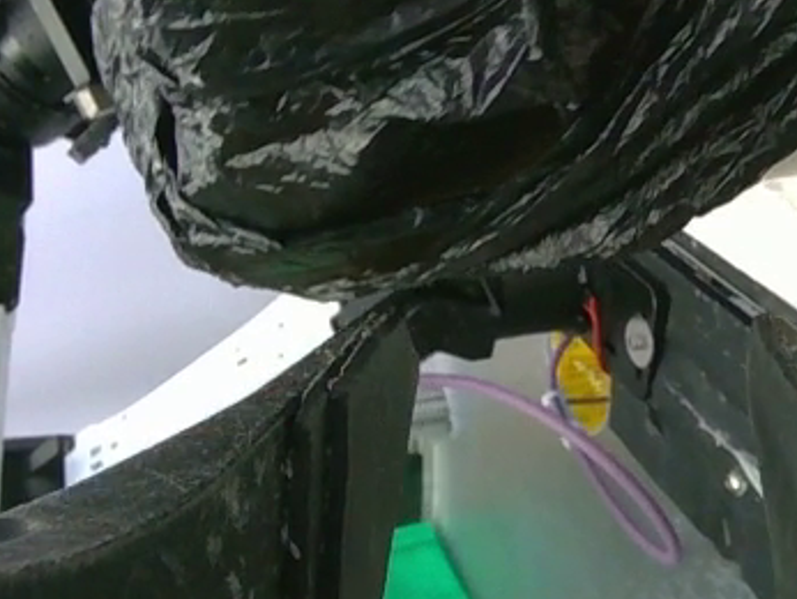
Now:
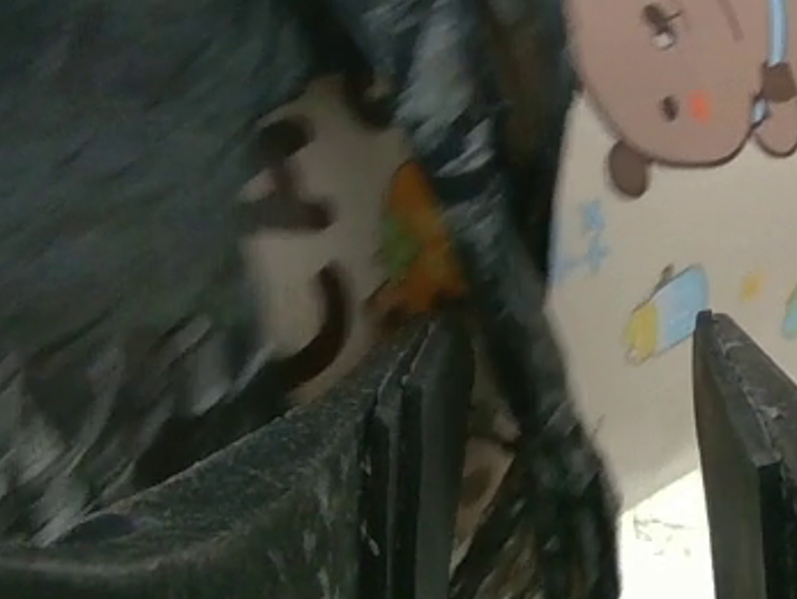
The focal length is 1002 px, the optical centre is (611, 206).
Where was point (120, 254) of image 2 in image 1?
moved
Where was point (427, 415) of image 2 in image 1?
on the gripper
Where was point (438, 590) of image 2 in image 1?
on the gripper
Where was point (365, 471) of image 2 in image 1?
on the gripper
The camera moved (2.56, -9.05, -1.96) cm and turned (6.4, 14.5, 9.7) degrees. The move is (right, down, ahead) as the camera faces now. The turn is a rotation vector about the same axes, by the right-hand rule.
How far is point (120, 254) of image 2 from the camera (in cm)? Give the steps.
In image 1: it moved, so can't triangulate
Depth ≈ 12.1 cm
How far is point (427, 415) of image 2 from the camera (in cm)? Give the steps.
In image 1: it moves with the camera, so can't triangulate
Depth ≈ 11.2 cm
